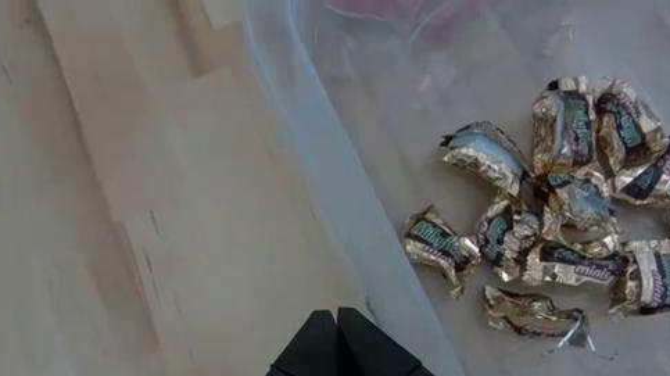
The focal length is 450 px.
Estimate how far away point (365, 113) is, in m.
0.261
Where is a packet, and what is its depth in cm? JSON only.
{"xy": [437, 249], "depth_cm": 23.7}
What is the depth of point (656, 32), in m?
0.270
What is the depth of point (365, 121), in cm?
26.0
